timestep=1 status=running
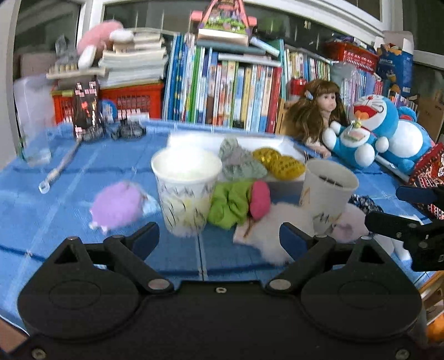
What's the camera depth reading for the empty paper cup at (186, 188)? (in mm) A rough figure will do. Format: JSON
{"value_mm": 193}
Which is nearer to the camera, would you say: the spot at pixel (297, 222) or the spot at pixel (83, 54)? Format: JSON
{"value": "spot at pixel (297, 222)"}
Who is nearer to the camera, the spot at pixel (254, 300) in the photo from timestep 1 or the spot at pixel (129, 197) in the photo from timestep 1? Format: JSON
{"value": "spot at pixel (254, 300) in the photo from timestep 1"}
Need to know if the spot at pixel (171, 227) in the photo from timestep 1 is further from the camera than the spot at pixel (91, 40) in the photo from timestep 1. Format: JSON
{"value": false}
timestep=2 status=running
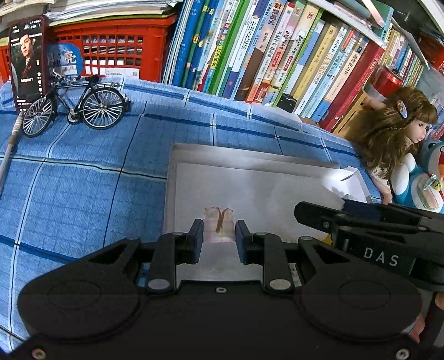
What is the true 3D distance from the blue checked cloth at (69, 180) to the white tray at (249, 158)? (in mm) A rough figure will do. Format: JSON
{"value_mm": 215}
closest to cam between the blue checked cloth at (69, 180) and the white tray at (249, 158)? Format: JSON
{"value": "blue checked cloth"}
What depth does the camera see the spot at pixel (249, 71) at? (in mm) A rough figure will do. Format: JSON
{"value_mm": 334}
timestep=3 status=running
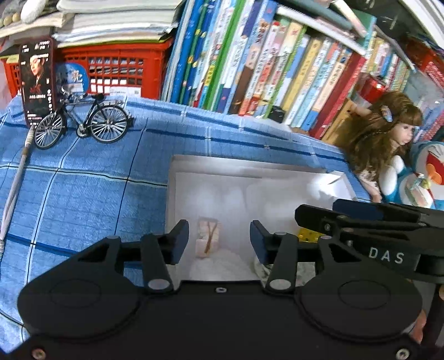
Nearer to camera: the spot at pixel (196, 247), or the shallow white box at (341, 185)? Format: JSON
{"value": "spot at pixel (196, 247)"}
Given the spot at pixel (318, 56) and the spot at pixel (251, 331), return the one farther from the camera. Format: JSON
{"value": "spot at pixel (318, 56)"}
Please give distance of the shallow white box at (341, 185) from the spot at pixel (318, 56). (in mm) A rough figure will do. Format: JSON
{"value_mm": 255}
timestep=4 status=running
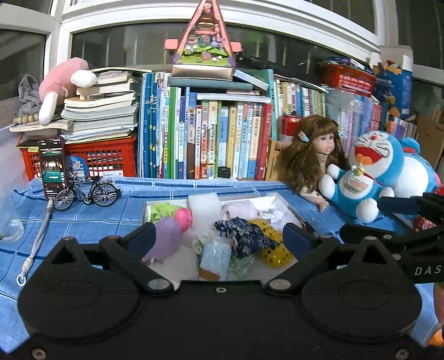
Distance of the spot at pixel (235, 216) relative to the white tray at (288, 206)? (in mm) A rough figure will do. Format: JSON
{"value_mm": 131}
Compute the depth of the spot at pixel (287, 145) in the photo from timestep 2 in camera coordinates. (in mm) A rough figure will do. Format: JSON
{"value_mm": 330}
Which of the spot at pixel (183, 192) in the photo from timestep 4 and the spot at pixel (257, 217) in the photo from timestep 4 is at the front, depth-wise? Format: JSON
{"value": "spot at pixel (257, 217) in the photo from timestep 4"}
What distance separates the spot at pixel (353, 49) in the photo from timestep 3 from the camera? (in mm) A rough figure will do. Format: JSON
{"value_mm": 285}
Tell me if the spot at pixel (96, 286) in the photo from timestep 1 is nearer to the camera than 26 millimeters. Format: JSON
{"value": false}
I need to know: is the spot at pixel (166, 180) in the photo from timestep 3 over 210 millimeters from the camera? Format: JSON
{"value": true}
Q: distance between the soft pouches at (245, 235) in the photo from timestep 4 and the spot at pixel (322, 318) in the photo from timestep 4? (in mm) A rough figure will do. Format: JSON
{"value_mm": 252}
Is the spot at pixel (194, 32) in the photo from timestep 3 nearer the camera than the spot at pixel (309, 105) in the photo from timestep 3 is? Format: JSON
{"value": true}
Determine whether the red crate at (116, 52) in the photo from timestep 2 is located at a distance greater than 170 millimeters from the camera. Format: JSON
{"value": true}
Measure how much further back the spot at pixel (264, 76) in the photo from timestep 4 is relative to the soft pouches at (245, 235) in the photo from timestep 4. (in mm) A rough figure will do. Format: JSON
{"value_mm": 252}
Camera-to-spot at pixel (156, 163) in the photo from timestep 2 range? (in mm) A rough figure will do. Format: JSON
{"value_mm": 235}
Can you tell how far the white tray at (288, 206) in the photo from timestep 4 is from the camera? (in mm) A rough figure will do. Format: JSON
{"value_mm": 428}
